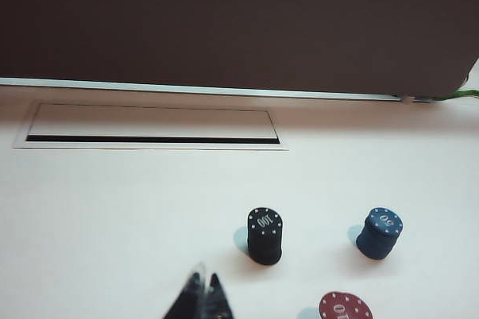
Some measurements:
Along the tool axis, the red chip near (345,311) sits beyond the tool tip by one hundred forty-nine millimetres.
The off-center distance of the red chip near (345,311) from the gripper centerline is one hundred four millimetres to the right.
